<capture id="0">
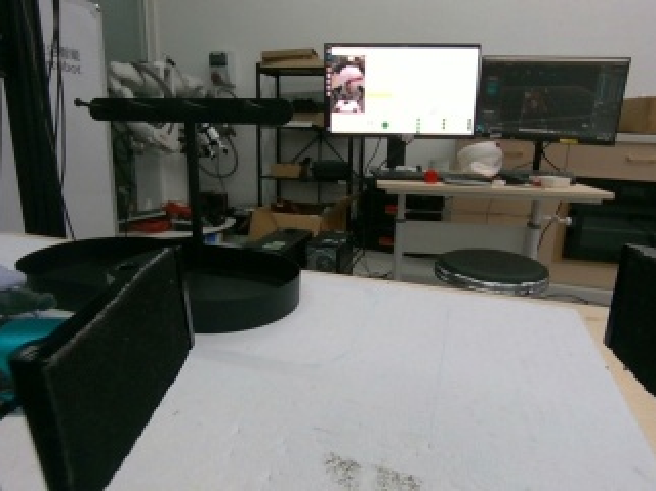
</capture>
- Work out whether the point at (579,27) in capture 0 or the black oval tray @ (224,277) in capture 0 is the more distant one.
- The point at (579,27) in capture 0.
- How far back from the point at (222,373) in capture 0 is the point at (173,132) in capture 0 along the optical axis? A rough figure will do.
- Approx. 2.6m.
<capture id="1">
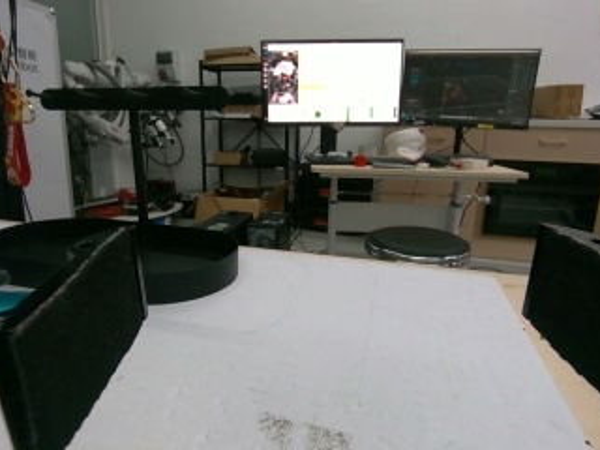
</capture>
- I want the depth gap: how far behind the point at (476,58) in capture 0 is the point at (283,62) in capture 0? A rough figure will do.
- Approx. 1.4m.
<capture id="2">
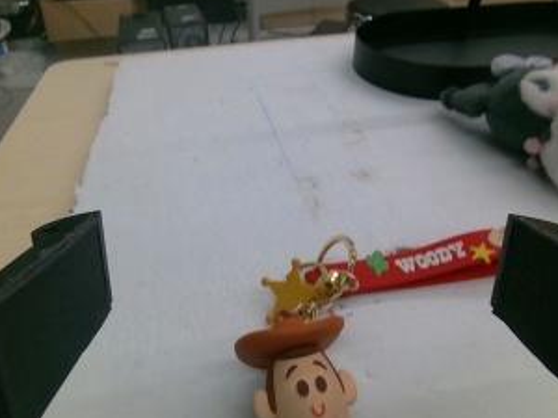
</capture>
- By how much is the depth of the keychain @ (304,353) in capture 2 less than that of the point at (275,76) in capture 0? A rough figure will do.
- 3.1m.
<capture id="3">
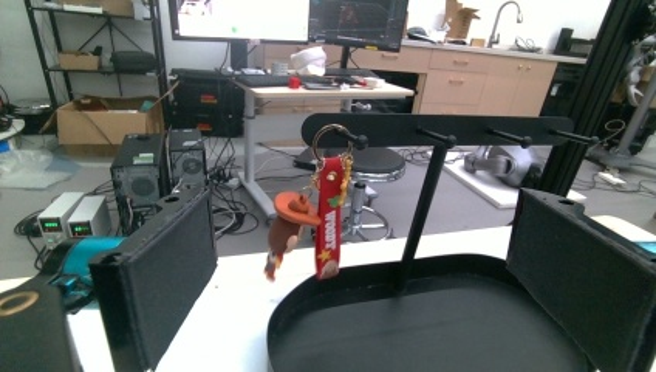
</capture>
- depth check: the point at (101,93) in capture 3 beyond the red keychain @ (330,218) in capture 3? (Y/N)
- Y.
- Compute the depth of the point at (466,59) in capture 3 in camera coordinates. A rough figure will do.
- Approx. 2.7m.
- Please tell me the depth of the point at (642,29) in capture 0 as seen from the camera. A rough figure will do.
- Approx. 2.5m.
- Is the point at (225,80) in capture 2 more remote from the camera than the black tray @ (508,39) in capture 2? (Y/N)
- N.
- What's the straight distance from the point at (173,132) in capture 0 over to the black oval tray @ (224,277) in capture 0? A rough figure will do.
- Approx. 2.6m.
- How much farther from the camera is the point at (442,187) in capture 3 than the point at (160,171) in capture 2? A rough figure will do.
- 1.9m.
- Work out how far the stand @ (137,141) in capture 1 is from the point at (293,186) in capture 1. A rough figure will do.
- Approx. 2.6m.
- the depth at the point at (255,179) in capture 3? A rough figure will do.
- Approx. 2.1m.
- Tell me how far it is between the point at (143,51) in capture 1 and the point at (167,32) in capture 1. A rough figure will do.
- Approx. 0.3m.
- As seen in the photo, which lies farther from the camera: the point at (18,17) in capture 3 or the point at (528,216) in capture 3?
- The point at (18,17) in capture 3.
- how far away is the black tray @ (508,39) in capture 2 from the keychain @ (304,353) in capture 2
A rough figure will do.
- Approx. 0.5m.
